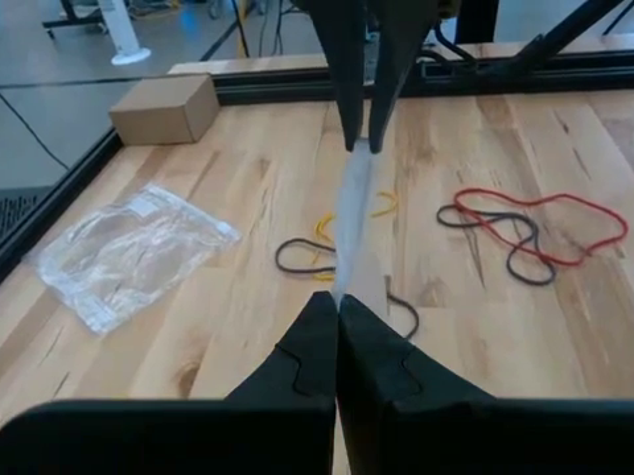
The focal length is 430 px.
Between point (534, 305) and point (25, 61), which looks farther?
point (25, 61)

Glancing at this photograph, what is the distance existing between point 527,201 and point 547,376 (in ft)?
0.59

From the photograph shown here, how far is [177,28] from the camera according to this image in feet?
12.23

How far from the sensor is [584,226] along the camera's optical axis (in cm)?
37.1

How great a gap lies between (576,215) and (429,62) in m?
0.31

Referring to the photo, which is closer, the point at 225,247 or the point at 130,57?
the point at 225,247

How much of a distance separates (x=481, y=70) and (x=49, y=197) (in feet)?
1.80

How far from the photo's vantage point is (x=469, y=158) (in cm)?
46.2

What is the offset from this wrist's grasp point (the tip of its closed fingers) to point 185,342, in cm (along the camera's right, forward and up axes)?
(-10.5, 21.0, -6.0)

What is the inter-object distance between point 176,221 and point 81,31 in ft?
15.28

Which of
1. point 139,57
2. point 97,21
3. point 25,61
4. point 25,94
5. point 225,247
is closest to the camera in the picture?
point 225,247

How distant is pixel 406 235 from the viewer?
38.4 cm

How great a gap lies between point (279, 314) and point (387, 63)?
20.3cm

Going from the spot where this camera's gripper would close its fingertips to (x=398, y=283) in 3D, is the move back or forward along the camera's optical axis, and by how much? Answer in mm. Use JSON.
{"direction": "forward", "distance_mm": 235}

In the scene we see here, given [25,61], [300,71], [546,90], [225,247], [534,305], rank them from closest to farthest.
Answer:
[534,305], [225,247], [546,90], [300,71], [25,61]

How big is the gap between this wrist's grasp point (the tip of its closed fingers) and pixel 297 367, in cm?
4.4

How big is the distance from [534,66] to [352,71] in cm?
44.3

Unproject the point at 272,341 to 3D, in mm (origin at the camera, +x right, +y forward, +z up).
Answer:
(-33, 314, -76)

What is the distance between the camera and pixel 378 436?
6.6 cm

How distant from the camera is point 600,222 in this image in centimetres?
37.2

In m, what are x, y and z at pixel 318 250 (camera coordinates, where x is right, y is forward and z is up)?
(0.001, 0.380, -0.011)

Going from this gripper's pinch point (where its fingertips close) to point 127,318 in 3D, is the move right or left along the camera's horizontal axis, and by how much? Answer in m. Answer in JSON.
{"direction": "left", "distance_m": 0.159}

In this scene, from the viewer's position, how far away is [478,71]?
0.56 meters

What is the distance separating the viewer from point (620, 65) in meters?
0.55

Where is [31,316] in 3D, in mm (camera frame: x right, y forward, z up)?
(-247, 354, -68)

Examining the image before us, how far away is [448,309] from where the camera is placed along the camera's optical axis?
32.0 centimetres
